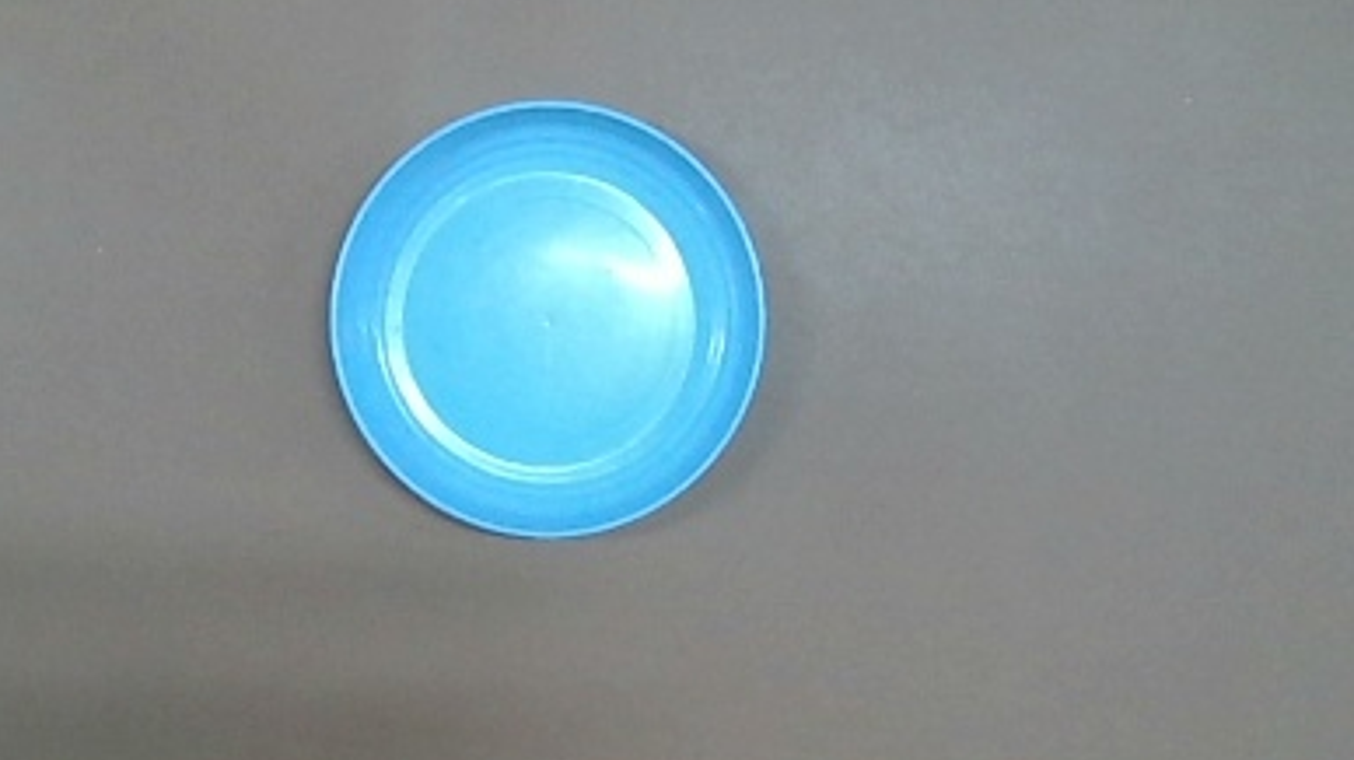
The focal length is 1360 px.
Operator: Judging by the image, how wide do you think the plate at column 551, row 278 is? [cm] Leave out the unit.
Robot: 19.6
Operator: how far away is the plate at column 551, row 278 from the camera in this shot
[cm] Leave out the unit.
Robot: 62.7
